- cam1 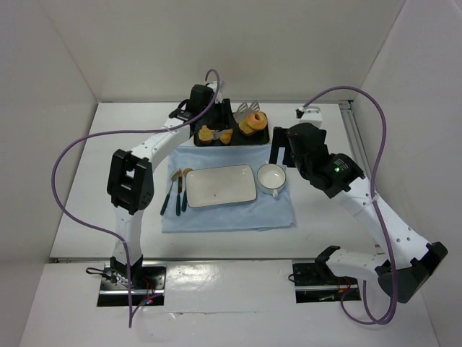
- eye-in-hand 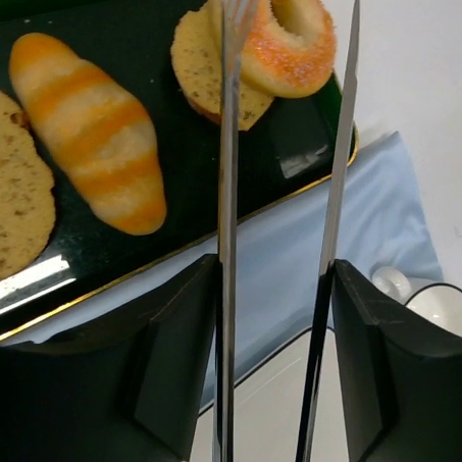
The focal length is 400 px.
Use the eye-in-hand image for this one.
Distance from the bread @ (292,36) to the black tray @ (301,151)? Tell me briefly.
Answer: Around 3.6 in.
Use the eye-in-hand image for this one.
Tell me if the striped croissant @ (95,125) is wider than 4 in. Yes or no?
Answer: No
